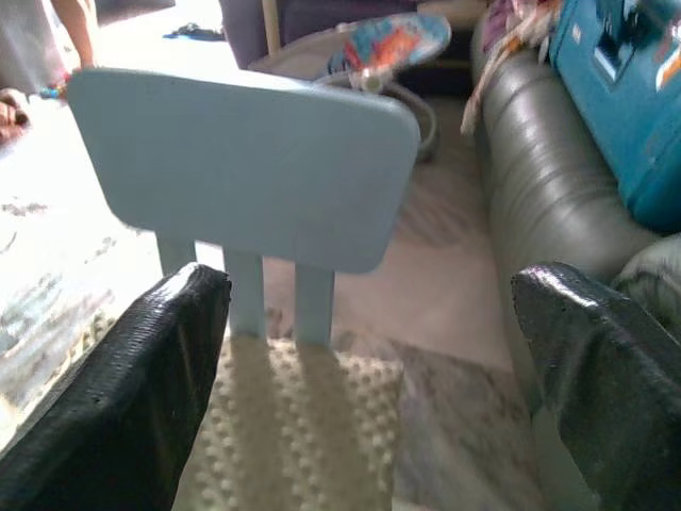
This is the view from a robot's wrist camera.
- What's nearer the camera in this picture, point x=519, y=220 or point x=664, y=125?
- point x=664, y=125
- Depth estimate for point x=504, y=454, please. I need it in centimeters.
- Maybe 81.2 cm.
- Tell me the distance from the camera to point x=588, y=93. I need it in centimeters.
- The camera is 72.0 cm from point x=588, y=93.
- what is distance of point x=318, y=470 to the camera
I need it in centimeters.
- The camera is 45.3 cm from point x=318, y=470.
- So how far is point x=519, y=220 from point x=504, y=454? I need it in centimeters.
- My estimate is 43.7 cm.
- How much distance separates the camera from point x=250, y=478? I need it in centimeters.
- Point x=250, y=478 sits about 44.6 cm away.
- If I'm looking through this camera, how far away is point x=623, y=280? I need it in centimeters.
- Point x=623, y=280 sits about 47.4 cm away.
